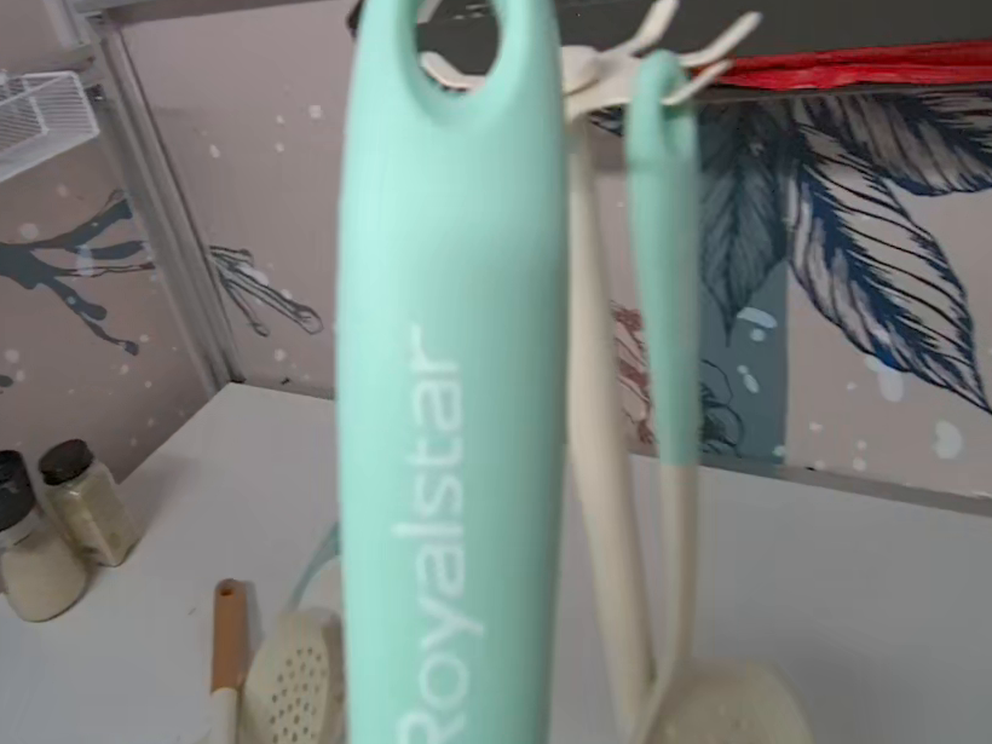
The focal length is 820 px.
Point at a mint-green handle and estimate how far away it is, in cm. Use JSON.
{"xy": [463, 675], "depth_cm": 7.0}
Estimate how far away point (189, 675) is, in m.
0.615
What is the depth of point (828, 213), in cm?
58.8
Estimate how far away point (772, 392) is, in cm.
67.0
